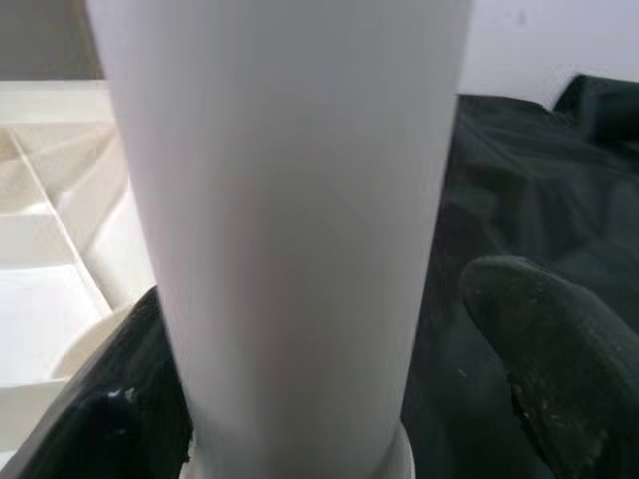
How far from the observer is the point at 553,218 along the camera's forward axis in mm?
268

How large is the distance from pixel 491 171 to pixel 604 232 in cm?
10.0

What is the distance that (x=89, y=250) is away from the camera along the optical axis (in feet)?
0.765

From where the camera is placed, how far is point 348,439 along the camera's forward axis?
6.0cm

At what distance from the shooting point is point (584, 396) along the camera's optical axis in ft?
0.197

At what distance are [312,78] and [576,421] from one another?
63 millimetres

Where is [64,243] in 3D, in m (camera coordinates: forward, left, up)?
(0.237, 0.149, -0.005)

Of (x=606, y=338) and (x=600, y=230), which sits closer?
(x=606, y=338)

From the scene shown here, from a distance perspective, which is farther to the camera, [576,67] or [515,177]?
[576,67]

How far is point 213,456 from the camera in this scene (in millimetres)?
66

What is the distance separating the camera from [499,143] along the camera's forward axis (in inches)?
15.68

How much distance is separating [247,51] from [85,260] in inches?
8.75

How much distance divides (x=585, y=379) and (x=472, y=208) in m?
0.229

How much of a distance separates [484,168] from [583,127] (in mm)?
204

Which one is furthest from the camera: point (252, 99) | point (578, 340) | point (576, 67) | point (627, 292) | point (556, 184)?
point (576, 67)

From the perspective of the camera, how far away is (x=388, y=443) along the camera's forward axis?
0.069 metres

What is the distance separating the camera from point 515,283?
0.077 meters

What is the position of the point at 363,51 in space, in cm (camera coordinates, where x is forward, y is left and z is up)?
(4.0, -0.5, 1.8)

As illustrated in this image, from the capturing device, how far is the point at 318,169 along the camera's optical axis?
4.5cm

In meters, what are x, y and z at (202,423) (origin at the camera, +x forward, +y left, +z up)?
(0.064, 0.019, -0.030)

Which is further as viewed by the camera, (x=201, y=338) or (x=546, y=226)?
(x=546, y=226)

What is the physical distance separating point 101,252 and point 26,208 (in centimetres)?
8.8

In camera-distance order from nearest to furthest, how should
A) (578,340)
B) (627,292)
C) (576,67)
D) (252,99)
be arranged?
(252,99)
(578,340)
(627,292)
(576,67)
